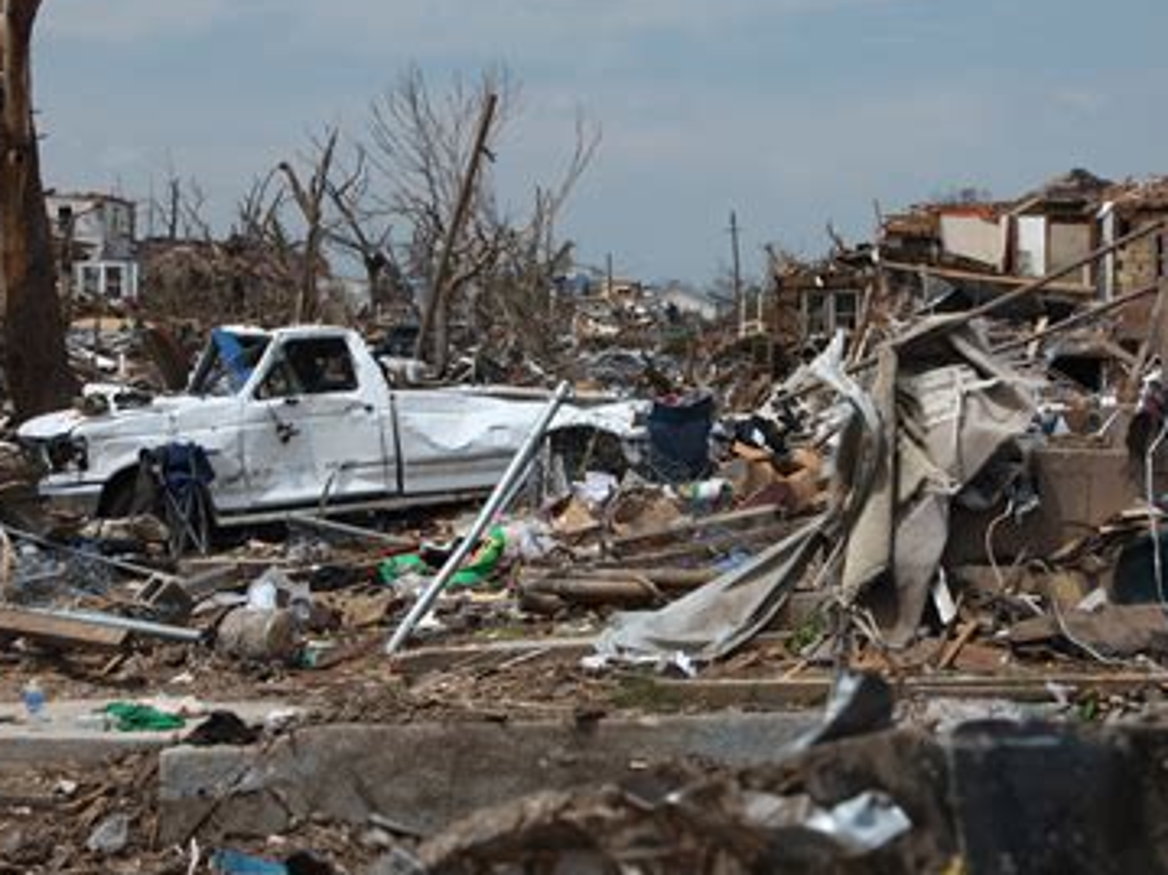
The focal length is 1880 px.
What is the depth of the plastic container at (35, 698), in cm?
970.7
